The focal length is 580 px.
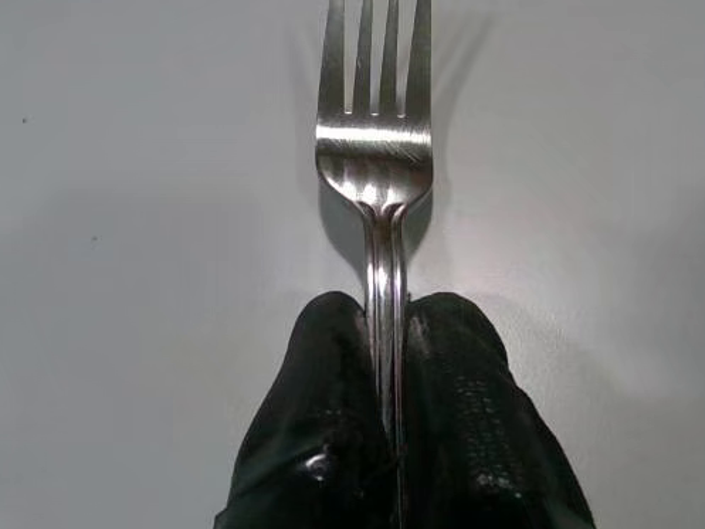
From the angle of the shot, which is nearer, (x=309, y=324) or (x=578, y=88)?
(x=309, y=324)

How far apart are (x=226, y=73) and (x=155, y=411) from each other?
0.272 feet

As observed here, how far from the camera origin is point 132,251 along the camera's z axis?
4.97 inches

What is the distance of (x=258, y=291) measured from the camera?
118 millimetres

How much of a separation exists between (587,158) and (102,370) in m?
0.108

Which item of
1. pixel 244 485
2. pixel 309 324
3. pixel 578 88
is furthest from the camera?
pixel 578 88

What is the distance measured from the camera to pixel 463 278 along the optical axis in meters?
0.113

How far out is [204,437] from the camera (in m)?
0.106

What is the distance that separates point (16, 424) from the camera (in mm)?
113

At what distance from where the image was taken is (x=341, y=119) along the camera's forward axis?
0.379 feet

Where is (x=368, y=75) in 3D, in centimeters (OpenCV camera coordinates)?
(0.3, -3.9, 12.1)

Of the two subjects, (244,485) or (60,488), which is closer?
(244,485)

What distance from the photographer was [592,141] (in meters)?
0.122

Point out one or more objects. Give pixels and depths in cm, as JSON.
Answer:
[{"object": "fork", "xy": [375, 156], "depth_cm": 11.2}]

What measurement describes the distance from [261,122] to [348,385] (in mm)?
82

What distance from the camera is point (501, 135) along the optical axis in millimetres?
125

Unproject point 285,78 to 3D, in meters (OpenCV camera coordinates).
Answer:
(-0.016, -0.044, 0.138)

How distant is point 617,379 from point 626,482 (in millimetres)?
17
